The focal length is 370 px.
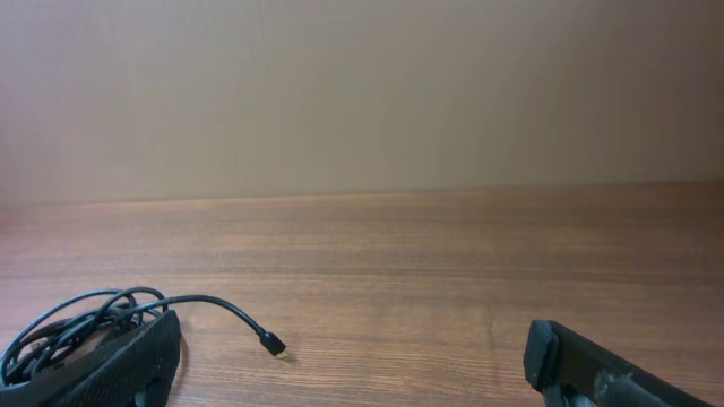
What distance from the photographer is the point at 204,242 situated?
21.15 inches

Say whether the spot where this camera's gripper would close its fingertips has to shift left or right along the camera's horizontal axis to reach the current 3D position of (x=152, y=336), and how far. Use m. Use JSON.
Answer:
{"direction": "left", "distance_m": 0.046}

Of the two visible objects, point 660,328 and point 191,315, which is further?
point 191,315

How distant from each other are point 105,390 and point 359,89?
0.551 meters

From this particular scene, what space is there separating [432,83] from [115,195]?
0.632m

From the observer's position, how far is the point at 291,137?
0.621 metres

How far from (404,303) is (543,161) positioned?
367mm

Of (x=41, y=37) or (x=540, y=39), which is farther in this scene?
(x=41, y=37)

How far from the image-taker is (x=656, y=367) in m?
0.285

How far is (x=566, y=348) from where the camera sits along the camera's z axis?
0.265 feet

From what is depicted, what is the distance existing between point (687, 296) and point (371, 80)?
1.512 ft

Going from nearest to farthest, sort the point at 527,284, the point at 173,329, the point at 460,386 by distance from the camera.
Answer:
the point at 173,329
the point at 460,386
the point at 527,284

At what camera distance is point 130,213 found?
65.9cm

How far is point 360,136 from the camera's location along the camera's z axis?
0.606 metres

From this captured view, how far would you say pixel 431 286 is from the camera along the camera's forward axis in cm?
40.0

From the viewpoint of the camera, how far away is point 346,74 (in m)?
0.565

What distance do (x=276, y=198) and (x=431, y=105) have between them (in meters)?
0.311

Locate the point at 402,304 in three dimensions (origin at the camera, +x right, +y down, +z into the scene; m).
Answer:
(0.045, 0.106, 0.379)

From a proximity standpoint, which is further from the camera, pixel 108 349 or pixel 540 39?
pixel 540 39

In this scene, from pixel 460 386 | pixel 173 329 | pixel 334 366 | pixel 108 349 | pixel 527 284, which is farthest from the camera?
pixel 527 284

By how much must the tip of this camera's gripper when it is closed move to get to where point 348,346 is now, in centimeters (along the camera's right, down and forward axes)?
(-0.8, 9.7, 24.1)

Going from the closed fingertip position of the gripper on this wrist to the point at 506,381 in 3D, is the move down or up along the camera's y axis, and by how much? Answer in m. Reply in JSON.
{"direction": "down", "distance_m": 0.106}

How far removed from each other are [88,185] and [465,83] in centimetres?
72.4

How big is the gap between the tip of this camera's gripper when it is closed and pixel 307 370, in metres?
0.250

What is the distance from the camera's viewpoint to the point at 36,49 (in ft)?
1.985

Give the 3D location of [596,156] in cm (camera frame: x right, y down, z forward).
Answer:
(37.6, -7.3, 57.4)

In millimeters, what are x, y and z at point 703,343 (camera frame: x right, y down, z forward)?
(287, 117, 303)
